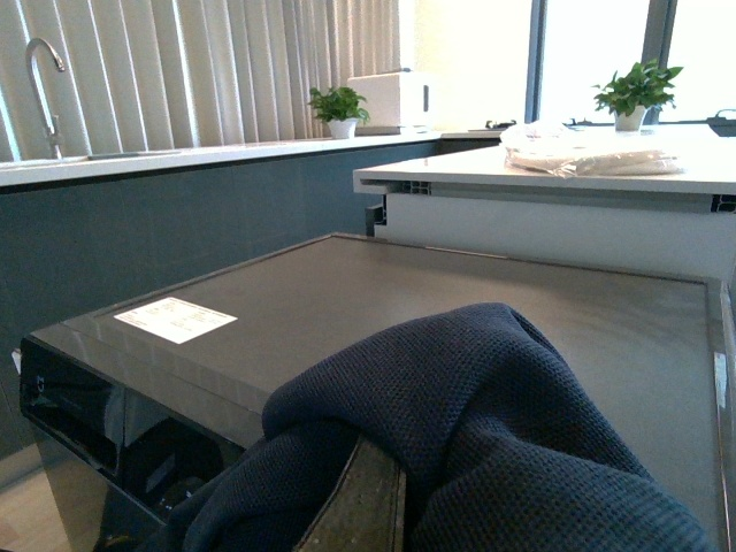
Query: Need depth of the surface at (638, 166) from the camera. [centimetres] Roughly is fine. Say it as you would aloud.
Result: Sixty-two centimetres.
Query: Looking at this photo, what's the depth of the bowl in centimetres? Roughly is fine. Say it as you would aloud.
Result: No bowl in view.
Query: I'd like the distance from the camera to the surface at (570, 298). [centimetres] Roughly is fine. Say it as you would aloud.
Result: Fifty-three centimetres.
